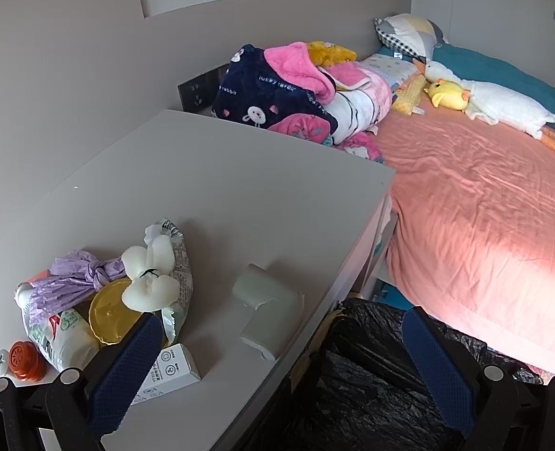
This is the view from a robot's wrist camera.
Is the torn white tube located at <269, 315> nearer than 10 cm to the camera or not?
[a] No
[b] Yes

a

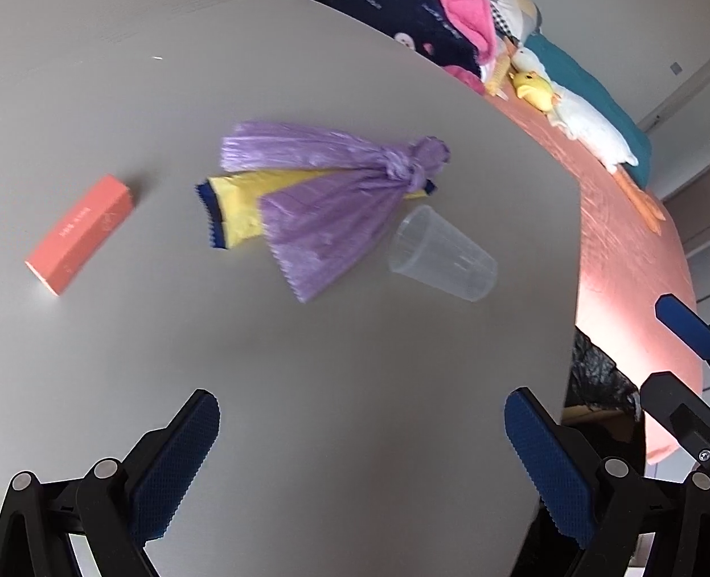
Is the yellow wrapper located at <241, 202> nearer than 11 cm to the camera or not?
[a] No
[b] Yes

a

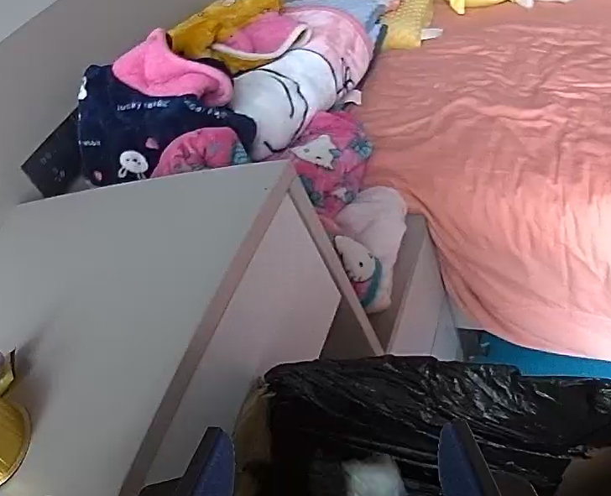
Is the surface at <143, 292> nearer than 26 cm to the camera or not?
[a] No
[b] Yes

a

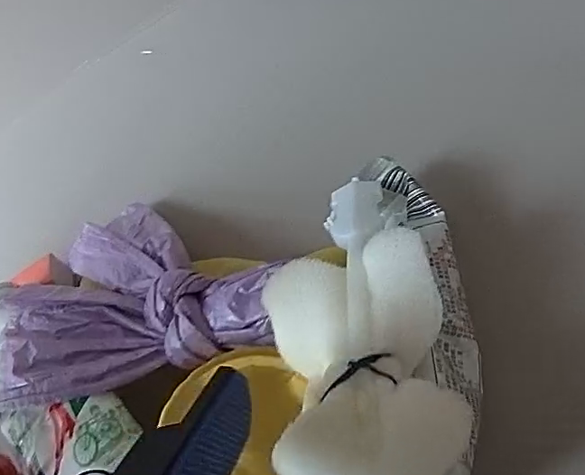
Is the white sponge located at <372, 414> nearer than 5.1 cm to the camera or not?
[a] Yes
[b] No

b

